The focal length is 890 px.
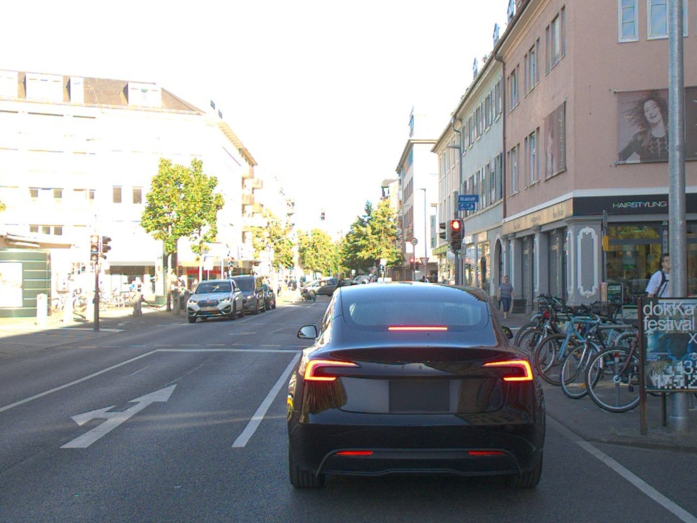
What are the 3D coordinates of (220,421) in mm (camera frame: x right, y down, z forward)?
(-1366, 1630, 9519)

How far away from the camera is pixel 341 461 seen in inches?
221

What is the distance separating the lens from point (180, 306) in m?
41.8

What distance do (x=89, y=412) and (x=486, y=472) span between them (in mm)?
5970

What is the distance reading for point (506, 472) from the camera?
18.7 feet

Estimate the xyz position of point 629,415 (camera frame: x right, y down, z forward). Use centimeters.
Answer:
(308, 161, 960)

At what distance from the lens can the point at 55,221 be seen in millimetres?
80291

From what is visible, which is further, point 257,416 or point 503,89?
point 503,89

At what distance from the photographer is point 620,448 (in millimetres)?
7798

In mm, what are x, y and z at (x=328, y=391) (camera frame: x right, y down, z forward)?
(-130, 818, 5862)

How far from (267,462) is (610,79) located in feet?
73.7

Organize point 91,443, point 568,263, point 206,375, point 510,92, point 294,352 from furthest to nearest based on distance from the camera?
point 510,92 > point 568,263 > point 294,352 > point 206,375 > point 91,443

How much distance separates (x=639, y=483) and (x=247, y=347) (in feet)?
45.2

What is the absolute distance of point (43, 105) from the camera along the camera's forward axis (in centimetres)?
8071

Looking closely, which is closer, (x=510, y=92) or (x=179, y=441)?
(x=179, y=441)

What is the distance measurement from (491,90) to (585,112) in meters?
16.9

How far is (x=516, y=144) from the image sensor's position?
121 ft

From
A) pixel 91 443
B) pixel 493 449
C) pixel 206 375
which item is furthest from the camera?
pixel 206 375

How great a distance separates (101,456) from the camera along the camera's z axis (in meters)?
7.69

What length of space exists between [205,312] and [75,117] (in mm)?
52554

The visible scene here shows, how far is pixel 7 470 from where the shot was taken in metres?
7.17

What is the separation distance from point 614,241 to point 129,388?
18284mm

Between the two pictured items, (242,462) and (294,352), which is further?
(294,352)
